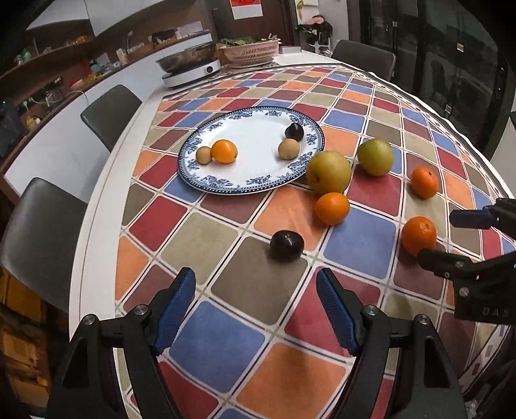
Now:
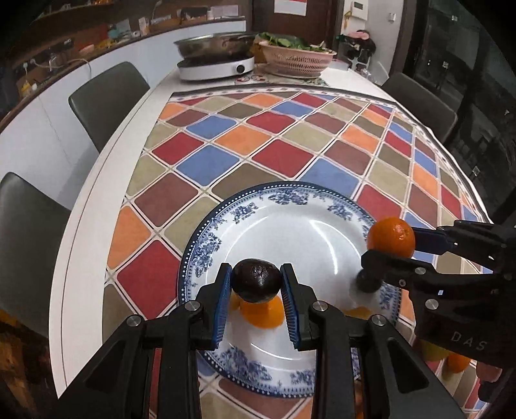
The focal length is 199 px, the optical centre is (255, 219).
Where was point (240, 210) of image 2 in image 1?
[212, 126]
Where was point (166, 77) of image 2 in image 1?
[155, 90]
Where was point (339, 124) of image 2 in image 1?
[282, 83]
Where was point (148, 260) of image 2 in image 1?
[159, 164]
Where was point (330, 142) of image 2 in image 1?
[273, 92]
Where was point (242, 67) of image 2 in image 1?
[210, 67]
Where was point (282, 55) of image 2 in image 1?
[238, 51]
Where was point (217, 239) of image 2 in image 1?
[200, 139]
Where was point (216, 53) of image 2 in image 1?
[189, 62]
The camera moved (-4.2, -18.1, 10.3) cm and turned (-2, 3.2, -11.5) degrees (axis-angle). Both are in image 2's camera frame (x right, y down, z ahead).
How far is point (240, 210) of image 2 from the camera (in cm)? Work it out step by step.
In image 1: (212, 126)
Lens distortion: too large to triangulate
Depth by eye ~ 20.7 cm
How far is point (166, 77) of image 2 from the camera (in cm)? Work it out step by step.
In image 1: (155, 90)
Lens distortion: too large to triangulate
Depth by eye ~ 55.9 cm
